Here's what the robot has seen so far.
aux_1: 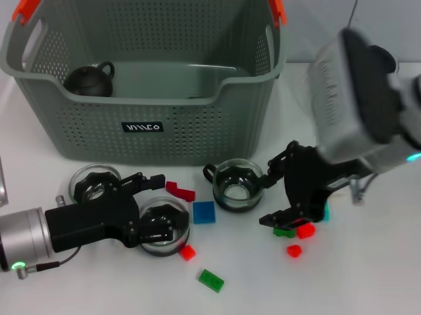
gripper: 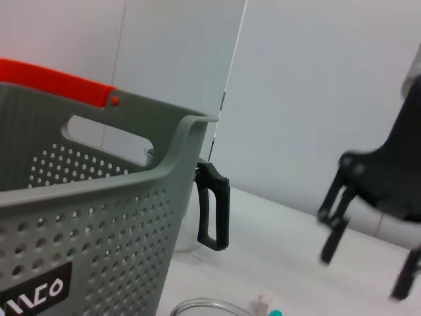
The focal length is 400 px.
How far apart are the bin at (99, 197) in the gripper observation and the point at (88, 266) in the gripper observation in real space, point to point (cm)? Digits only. 3.9
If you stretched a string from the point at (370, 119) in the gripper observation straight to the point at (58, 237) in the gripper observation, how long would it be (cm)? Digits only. 70.5
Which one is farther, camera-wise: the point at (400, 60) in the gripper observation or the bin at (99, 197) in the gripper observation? point at (400, 60) in the gripper observation
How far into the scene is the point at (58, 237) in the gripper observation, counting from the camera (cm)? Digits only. 19.1
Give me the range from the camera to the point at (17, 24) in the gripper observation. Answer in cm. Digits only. 90.3
